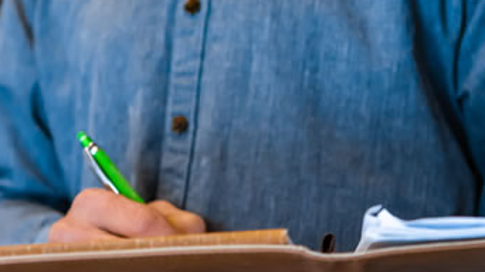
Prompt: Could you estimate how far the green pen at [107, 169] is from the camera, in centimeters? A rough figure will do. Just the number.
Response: 82

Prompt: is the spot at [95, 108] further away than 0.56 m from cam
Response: Yes.

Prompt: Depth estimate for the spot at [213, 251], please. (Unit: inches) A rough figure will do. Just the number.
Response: 25

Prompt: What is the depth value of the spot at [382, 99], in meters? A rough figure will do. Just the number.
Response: 0.88

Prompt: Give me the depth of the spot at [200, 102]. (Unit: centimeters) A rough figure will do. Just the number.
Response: 90

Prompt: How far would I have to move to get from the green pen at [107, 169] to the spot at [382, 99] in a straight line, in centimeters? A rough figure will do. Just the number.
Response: 16

